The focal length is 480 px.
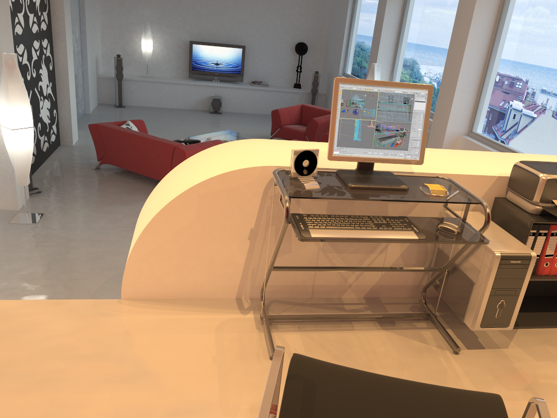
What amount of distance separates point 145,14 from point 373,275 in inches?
423

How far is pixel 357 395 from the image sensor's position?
4.37 feet

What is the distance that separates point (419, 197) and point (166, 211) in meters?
1.16

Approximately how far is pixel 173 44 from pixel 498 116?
28.1ft

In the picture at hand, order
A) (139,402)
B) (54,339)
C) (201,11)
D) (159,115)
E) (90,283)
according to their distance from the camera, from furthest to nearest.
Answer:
(201,11)
(159,115)
(90,283)
(54,339)
(139,402)

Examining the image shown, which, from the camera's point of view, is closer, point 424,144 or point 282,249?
point 424,144

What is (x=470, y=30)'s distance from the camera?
564 cm

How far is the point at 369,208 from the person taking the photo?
246 centimetres

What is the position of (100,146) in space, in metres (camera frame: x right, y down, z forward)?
(-2.52, -0.89, 6.85)

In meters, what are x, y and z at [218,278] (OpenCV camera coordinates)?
(-0.31, 0.36, 2.48)

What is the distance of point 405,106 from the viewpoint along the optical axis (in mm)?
2145

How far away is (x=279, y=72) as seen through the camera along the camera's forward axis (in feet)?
40.8

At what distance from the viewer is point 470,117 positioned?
19.9ft

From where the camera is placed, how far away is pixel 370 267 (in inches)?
92.3

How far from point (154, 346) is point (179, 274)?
1.37 feet

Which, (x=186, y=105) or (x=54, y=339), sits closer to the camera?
(x=54, y=339)

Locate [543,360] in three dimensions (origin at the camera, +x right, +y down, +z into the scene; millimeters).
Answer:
(1267, 725, 2309)

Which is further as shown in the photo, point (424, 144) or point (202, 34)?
point (202, 34)

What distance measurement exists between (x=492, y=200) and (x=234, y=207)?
4.50 feet

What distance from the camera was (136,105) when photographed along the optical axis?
1162 centimetres

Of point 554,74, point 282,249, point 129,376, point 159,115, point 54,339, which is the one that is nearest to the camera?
point 129,376

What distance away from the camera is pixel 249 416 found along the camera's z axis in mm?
1815

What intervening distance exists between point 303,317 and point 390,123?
102cm
